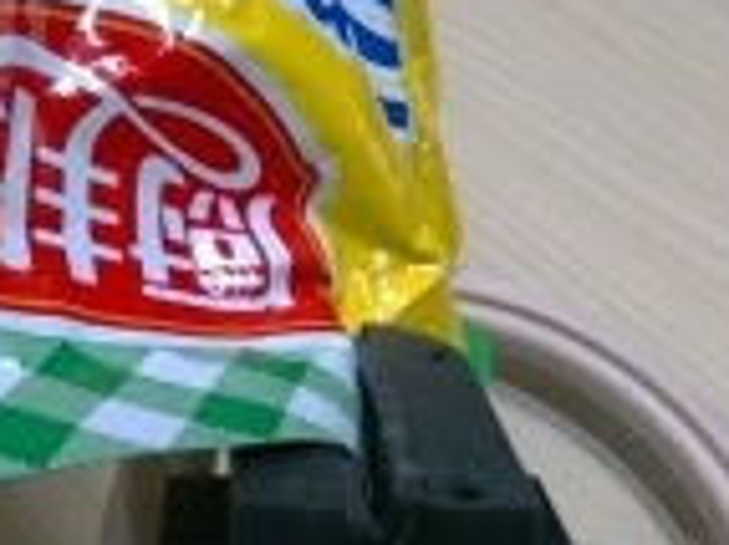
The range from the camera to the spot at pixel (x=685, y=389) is 0.14 meters.
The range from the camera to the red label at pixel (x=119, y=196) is 0.08 meters.
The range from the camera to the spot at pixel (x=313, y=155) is 0.10 meters.
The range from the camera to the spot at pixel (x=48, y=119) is 0.08 meters.
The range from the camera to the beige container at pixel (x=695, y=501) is 0.13 meters.
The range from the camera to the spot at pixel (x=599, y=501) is 0.14 meters.
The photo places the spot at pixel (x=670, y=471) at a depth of 0.14 meters.
